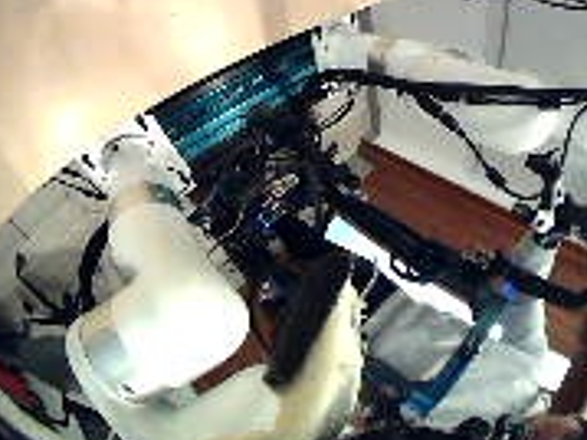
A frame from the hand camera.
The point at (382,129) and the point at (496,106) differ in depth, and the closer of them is the point at (496,106).
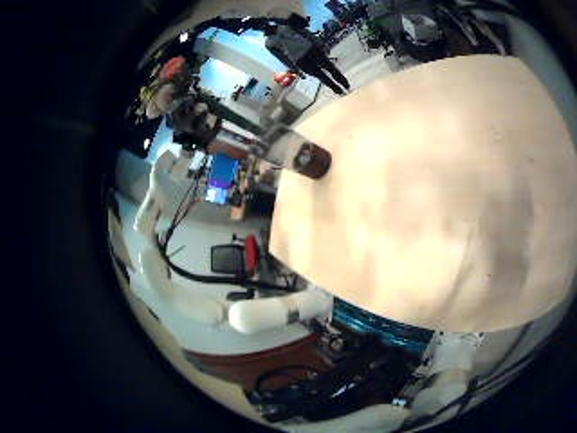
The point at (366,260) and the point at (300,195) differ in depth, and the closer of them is the point at (366,260).
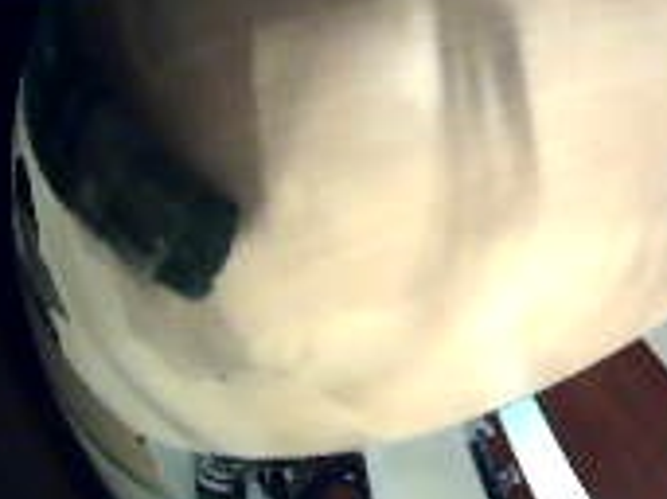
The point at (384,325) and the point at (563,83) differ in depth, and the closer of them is the point at (563,83).
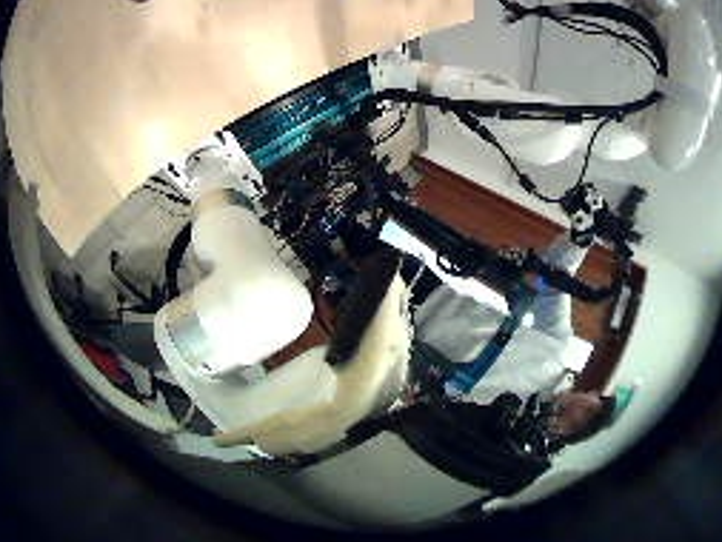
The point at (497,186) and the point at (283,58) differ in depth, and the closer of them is the point at (283,58).
